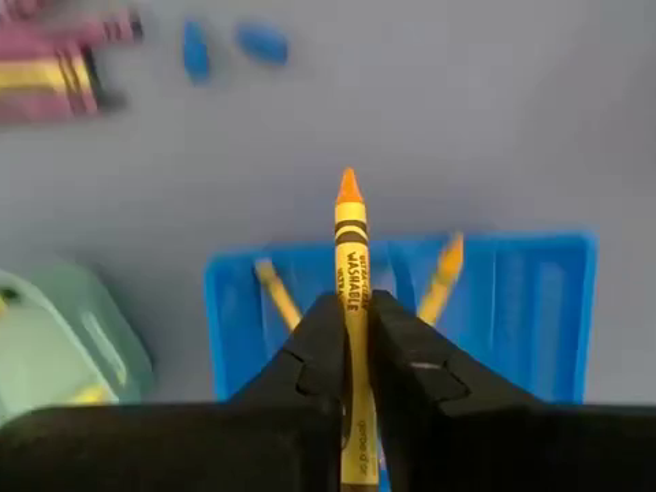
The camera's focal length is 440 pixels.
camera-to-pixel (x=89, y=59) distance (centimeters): 19
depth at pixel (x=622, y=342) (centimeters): 24
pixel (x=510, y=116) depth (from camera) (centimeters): 21
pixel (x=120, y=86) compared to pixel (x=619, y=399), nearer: pixel (x=120, y=86)
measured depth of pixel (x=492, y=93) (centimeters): 21
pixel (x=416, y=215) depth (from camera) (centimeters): 22
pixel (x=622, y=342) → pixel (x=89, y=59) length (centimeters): 30
